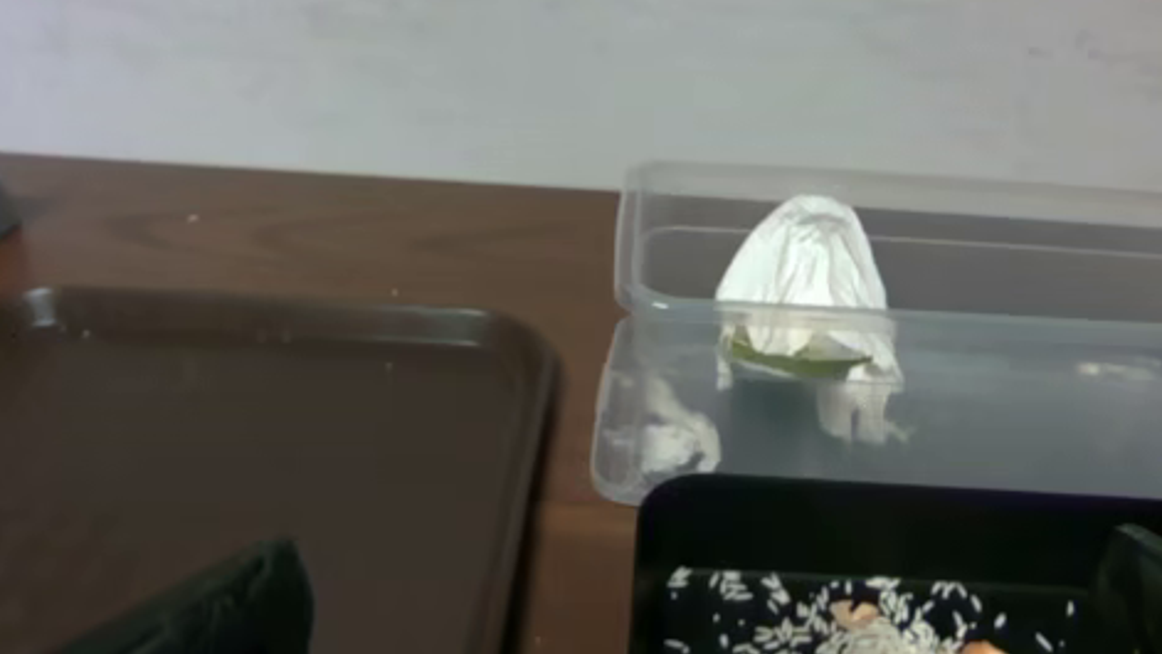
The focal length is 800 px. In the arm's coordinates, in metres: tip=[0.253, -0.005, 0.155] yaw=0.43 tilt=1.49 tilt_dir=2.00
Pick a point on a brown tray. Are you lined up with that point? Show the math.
Brown tray: at (146, 428)
Spot straight below the gripper: below the picture
Gap right in the picture ≈ -0.229 m
Gap up in the picture ≈ 0.208 m
Picture right, in the arm's axes = (cos(yaw), sin(yaw)) = (cos(0.43), sin(0.43)) = (0.909, 0.417)
Picture up, in the arm's axes = (-sin(yaw), cos(yaw)) = (-0.417, 0.909)
Move = gap right · picture right + gap up · picture up = -0.229 · (0.909, 0.417) + 0.208 · (-0.417, 0.909) = (-0.295, 0.094) m
Goal = tip + move = (0.253, -0.005) + (-0.295, 0.094) = (-0.042, 0.089) m
Distance to move = √((-0.295)² + 0.094²) = 0.310 m
Lined up (within 0.02 m)? 0.310 ≥ 0.02, so no
